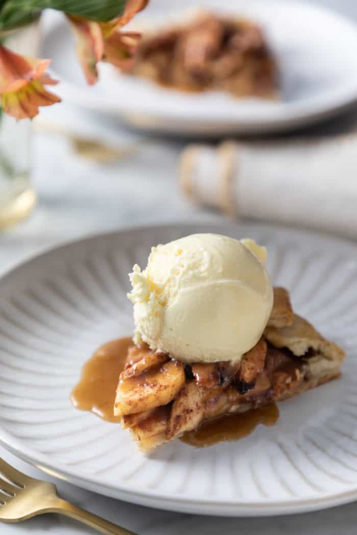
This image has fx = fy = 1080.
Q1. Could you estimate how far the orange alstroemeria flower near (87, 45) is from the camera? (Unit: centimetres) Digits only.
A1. 54.1

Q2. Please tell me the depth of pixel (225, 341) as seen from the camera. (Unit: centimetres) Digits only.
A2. 50.7

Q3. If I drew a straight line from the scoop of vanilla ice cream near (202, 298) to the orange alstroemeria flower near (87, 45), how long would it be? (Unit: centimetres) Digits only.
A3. 14.2

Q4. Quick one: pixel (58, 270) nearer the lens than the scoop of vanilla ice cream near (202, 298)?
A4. No

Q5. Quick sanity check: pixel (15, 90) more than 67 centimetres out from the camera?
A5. No

